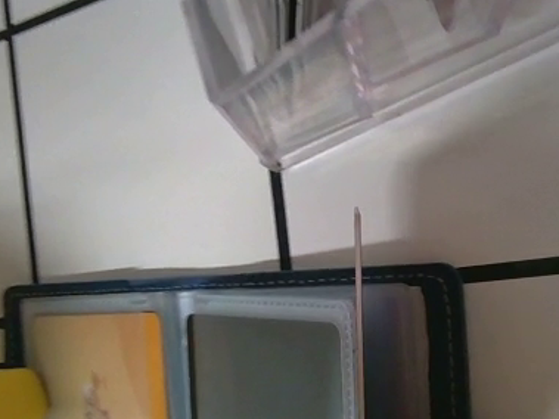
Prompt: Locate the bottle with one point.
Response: I can't tell, because I don't see any bottle.

Prompt: how far away is the spot at <132, 106> from the camera in this shot
Measure in cm.
Response: I'd estimate 18.9 cm.

Prompt: Where in the image do you see a gold-tan card, and how far from the camera (in cm)?
Response: <95, 416>, 17.8 cm

